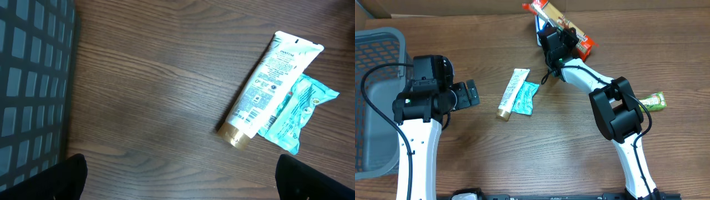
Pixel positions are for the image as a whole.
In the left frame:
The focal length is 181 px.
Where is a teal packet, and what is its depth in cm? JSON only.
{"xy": [296, 114], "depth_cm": 28.2}
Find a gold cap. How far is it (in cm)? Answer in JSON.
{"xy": [235, 135], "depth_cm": 27.1}
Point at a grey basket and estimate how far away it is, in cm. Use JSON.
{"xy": [33, 83], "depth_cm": 19.2}
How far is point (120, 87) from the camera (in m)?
0.31
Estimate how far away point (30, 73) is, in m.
0.18
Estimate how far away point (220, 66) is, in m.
0.32
